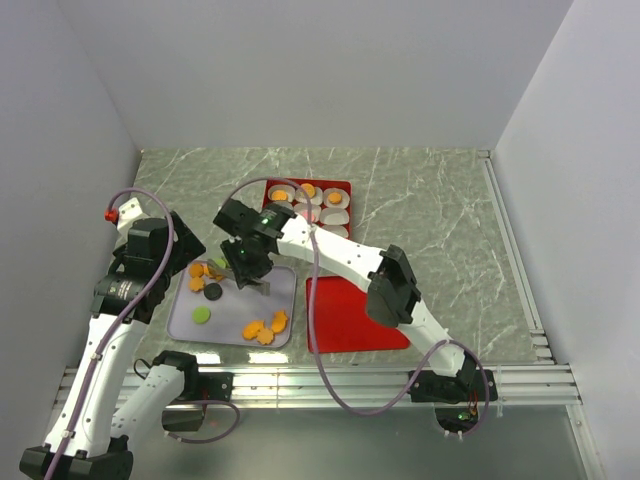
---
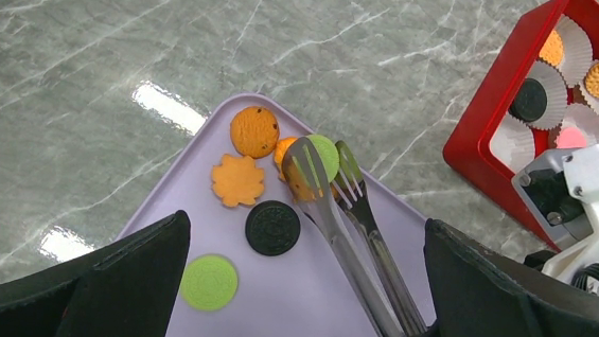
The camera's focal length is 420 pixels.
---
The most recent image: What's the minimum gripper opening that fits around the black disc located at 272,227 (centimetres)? Probably around 4.6 cm.
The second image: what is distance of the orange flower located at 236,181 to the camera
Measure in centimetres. I'd estimate 33.6 cm.
